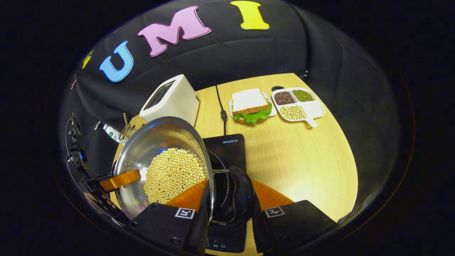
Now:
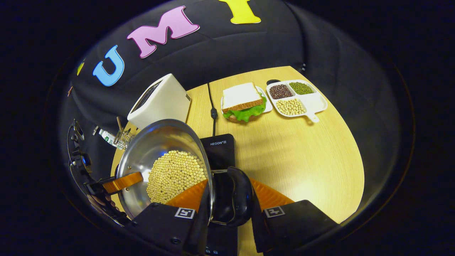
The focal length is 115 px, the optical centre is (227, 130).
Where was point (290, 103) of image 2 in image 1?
[293, 109]
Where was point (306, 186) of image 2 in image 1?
[304, 181]
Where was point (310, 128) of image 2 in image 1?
[309, 132]
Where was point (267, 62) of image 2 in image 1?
[272, 67]
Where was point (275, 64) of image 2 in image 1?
[279, 70]
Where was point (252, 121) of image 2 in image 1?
[258, 123]
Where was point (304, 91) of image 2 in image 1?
[305, 98]
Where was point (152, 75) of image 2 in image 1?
[161, 74]
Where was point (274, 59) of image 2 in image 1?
[279, 66]
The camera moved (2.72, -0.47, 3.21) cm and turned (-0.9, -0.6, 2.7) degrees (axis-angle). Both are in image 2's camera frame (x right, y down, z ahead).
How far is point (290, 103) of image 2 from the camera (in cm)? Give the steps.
Match in image 1: (293, 109)
Lens distortion: too large to triangulate
Depth ≈ 25.6 cm
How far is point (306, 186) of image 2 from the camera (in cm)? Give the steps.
Match in image 1: (304, 181)
Lens distortion: too large to triangulate
Depth ≈ 15.3 cm
